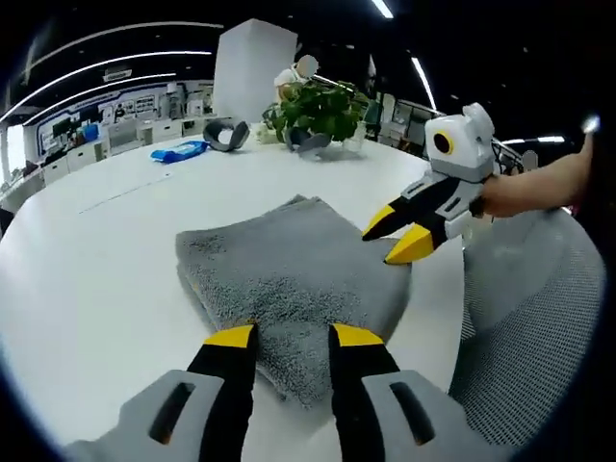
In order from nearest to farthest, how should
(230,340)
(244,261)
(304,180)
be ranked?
(230,340), (244,261), (304,180)

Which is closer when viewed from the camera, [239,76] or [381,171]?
[381,171]

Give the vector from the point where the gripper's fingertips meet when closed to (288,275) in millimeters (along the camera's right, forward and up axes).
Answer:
(-6, 24, 20)

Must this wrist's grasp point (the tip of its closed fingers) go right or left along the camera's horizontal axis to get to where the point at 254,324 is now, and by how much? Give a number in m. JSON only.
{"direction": "left", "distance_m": 0.024}

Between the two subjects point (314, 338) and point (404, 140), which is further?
point (404, 140)

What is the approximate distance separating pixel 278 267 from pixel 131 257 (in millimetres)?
179

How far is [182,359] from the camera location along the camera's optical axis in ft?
0.351

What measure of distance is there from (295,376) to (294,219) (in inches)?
6.35

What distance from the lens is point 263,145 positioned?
2.303ft

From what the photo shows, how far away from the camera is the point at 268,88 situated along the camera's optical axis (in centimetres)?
273.6

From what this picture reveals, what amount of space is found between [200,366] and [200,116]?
341.8cm

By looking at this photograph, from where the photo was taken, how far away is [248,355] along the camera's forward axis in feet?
0.263

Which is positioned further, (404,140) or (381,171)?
(404,140)

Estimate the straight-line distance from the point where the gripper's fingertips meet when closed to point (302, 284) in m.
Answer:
0.024

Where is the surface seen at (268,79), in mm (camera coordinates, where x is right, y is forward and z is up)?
(-531, 2638, 2561)

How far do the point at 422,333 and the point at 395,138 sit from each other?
6936 mm

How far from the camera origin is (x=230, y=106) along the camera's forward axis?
2797 mm

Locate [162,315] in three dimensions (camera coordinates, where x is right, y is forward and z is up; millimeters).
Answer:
(-115, 131, -68)

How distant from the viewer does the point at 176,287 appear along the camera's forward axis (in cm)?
15.9

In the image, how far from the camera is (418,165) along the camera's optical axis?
1.010 metres

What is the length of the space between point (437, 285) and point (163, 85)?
23.048 ft

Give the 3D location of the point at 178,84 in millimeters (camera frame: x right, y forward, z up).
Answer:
(-3545, 3918, 4368)

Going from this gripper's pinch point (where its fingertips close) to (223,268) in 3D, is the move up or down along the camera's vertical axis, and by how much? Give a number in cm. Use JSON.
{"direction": "up", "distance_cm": 2.5}

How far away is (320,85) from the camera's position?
59.2cm

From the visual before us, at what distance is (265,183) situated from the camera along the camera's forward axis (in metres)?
0.391

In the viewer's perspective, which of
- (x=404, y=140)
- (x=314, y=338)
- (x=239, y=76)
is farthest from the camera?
(x=404, y=140)

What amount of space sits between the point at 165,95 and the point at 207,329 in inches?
271.17
